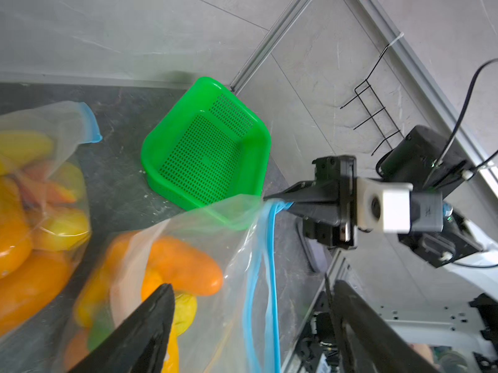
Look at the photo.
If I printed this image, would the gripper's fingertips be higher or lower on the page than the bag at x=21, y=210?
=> lower
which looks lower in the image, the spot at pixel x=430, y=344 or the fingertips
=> the spot at pixel x=430, y=344
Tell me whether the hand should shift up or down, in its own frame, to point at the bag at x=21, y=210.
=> down
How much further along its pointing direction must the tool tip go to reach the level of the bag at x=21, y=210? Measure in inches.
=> 5.1
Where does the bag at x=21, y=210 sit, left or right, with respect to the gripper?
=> left
